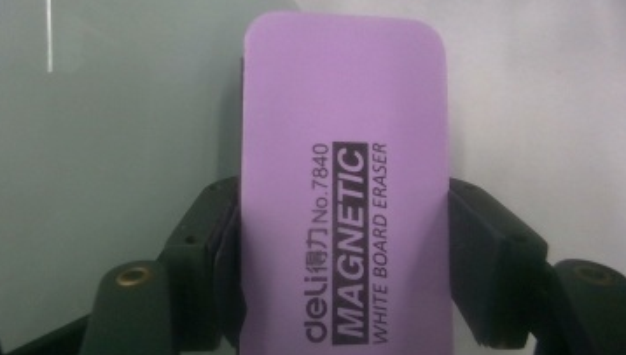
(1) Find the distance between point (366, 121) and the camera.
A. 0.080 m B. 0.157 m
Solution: A.
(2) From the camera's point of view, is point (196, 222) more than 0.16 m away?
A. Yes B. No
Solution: B.
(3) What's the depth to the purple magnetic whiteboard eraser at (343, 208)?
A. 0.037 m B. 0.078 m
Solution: B.
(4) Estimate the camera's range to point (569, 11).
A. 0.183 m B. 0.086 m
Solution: A.
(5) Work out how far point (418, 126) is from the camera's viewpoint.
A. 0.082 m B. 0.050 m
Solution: A.
